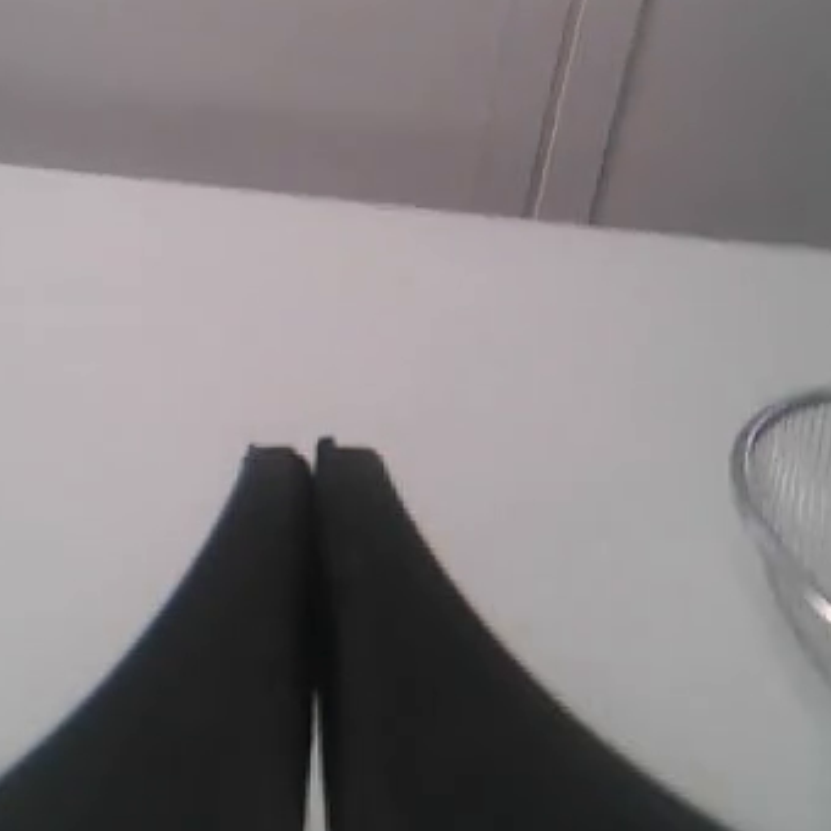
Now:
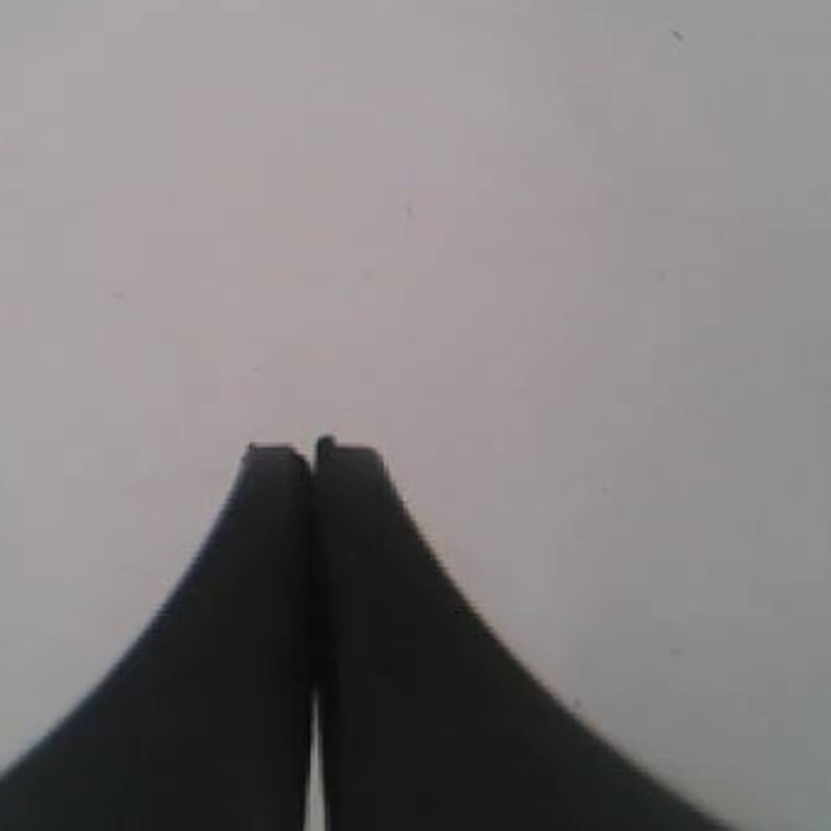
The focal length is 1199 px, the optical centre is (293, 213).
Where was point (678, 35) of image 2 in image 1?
[555, 583]
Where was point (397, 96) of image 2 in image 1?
hidden
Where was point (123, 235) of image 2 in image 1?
[3, 705]
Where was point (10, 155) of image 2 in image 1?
out of view
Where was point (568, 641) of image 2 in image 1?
out of view
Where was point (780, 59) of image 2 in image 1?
[644, 628]
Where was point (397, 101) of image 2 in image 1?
hidden
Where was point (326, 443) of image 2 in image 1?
on the gripper
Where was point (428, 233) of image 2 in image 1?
hidden
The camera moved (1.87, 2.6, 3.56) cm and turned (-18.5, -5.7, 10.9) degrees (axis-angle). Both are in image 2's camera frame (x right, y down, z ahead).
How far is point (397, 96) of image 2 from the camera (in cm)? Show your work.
Match in image 1: hidden, so can't triangulate
Depth ≈ 38.0 cm
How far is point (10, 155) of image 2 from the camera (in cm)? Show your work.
Match in image 1: out of view, so can't triangulate
Depth ≈ 37.3 cm
